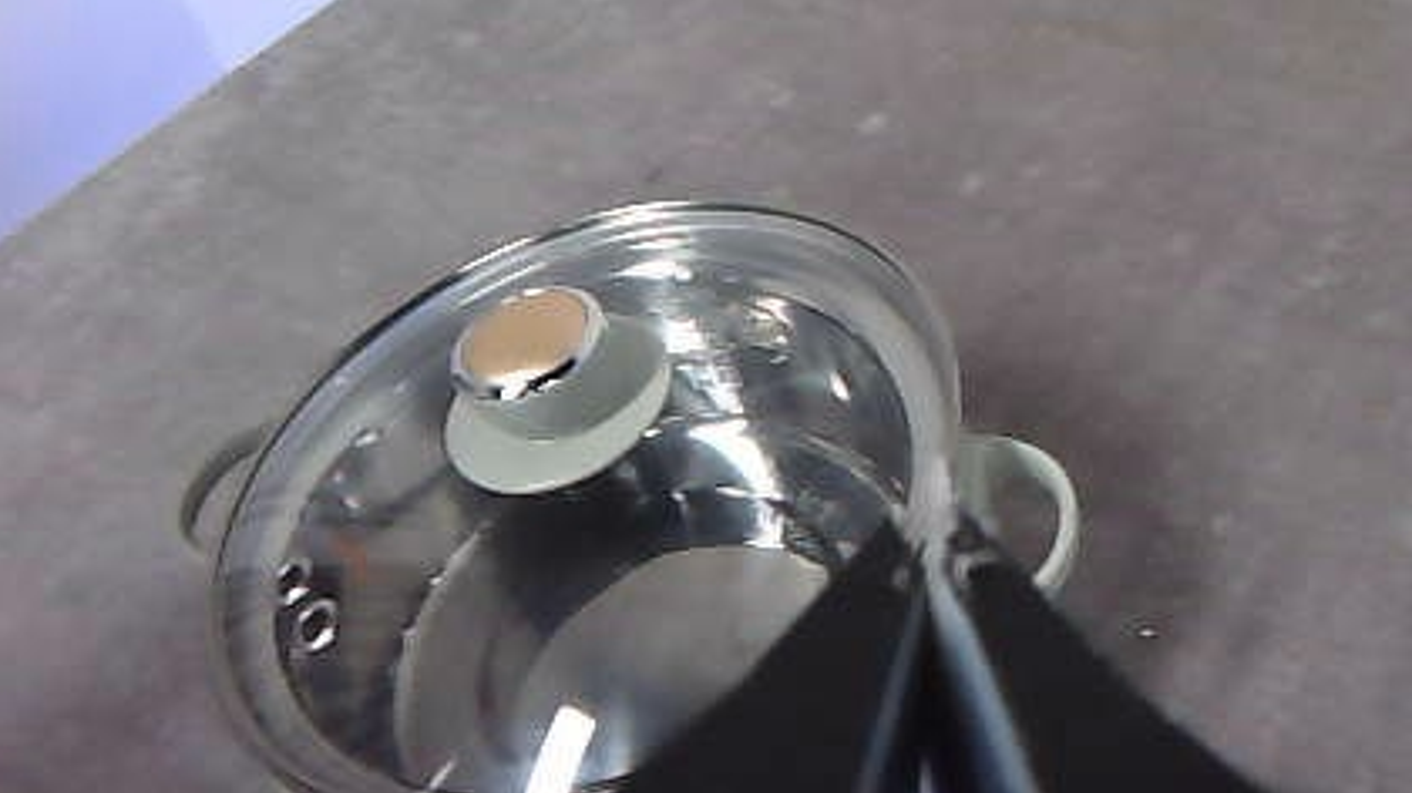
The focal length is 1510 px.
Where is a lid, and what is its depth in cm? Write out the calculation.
Pixel: (586, 472)
Edges: (259, 744), (874, 250)
Span in pixels = sqrt((874 - 259)^2 + (744 - 250)^2) = 789 px
True span: about 23.5 cm
Distance from the camera = focal length * true span / span in pixels = 1510 * 23.5 / 789 = 45.0 cm
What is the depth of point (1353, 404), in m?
0.616
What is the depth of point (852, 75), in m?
0.844
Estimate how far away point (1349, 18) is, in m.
0.806
